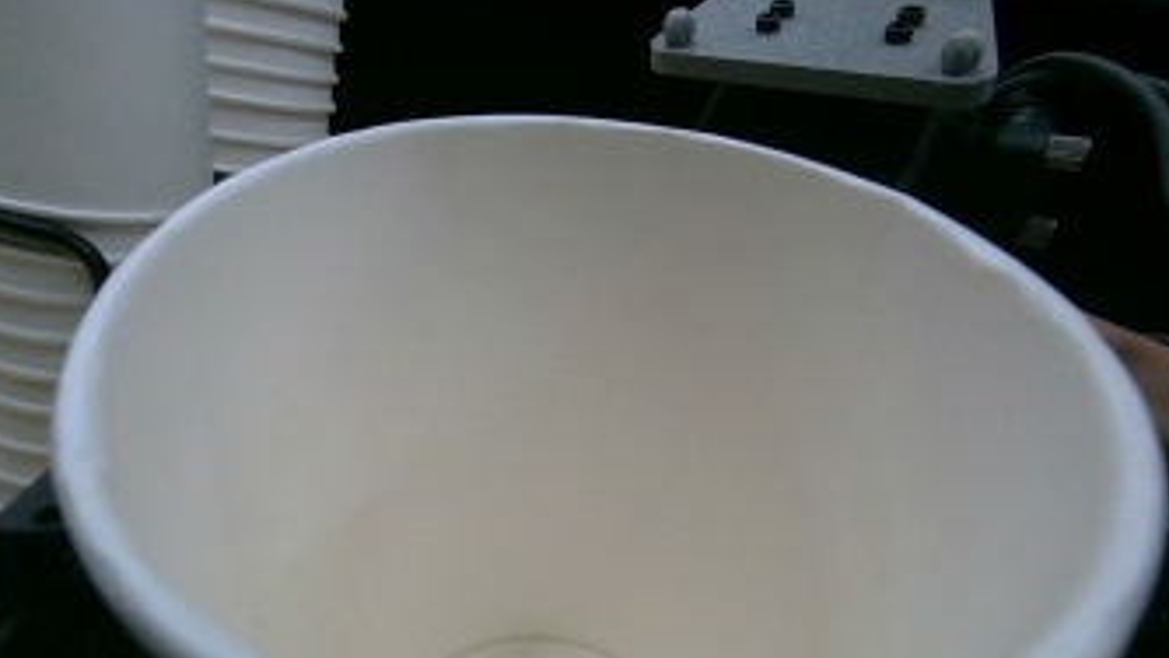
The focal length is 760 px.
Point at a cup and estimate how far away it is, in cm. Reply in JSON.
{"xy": [614, 453], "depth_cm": 15.7}
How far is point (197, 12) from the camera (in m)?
0.250
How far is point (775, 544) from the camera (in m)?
0.126
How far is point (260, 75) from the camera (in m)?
0.301
